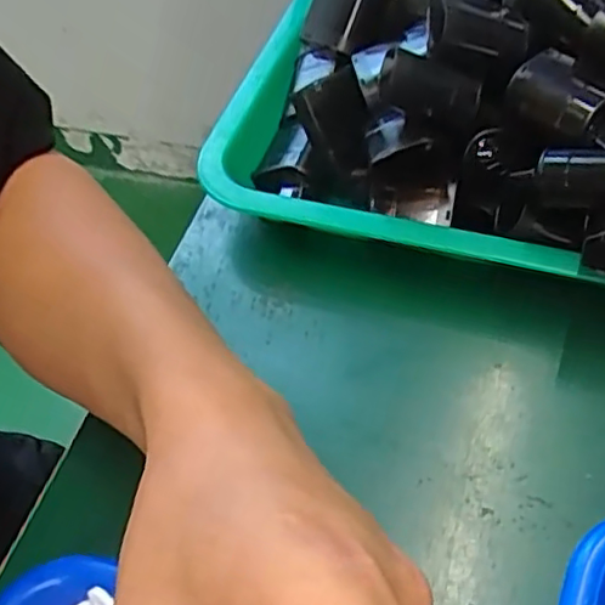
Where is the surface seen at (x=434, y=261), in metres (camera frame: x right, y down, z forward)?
(0.068, -0.020, 0.348)

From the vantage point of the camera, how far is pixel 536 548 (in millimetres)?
249

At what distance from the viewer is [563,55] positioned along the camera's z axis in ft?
1.09

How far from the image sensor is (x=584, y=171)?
11.20 inches

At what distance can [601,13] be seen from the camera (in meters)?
0.31

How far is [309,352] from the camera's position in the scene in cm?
33.0

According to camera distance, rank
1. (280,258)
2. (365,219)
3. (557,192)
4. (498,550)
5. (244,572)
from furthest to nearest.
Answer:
(280,258)
(365,219)
(557,192)
(498,550)
(244,572)

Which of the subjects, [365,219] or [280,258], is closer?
[365,219]

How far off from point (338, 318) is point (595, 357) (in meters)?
0.12

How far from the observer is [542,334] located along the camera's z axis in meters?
0.31

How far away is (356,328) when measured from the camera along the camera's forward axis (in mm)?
336

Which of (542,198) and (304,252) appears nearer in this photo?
(542,198)

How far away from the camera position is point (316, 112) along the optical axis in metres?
0.35

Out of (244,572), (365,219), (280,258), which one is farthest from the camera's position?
(280,258)

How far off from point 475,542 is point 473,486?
25 mm

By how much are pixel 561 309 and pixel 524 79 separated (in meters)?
0.10

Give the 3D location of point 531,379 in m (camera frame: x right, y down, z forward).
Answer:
(0.104, 0.034, 0.297)

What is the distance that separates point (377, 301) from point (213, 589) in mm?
219

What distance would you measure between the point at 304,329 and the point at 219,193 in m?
0.08

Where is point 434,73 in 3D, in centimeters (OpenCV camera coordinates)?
(6.2, -10.1, 32.6)

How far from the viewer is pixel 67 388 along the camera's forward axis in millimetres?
296
